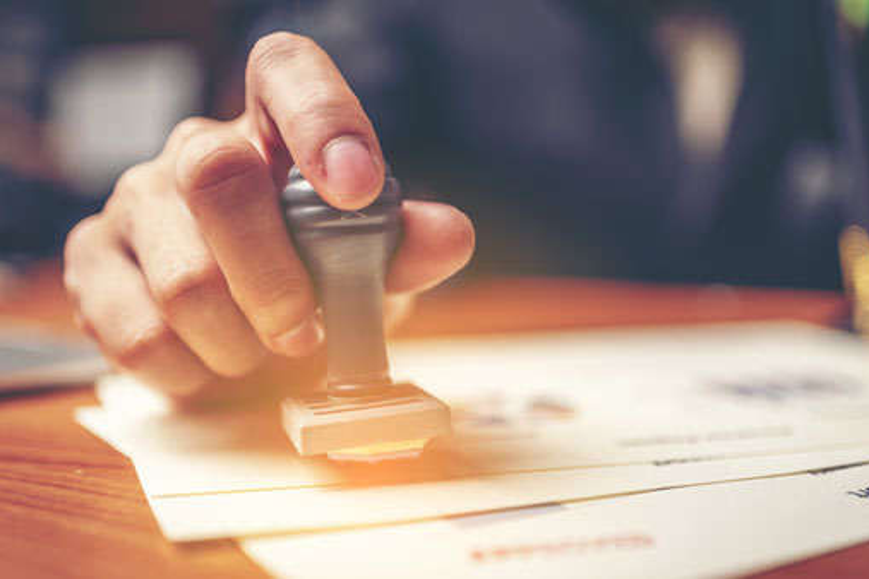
Q1. how long the rubber stamp is (mm)?
A1. That's around 78 mm.

